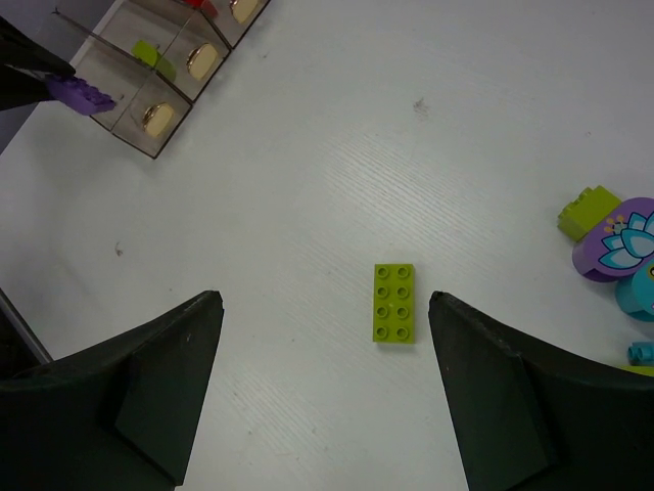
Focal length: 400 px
Teleop here, how wide is the lime green brick located at 393,316 so I can set the jaws (cm)? Answer: 3.1 cm
Give me the depth of the lime green brick located at 393,316. (in cm) Answer: 32.0 cm
Let me know the length of the lime green brick located at 393,316. (in cm) Answer: 6.2 cm
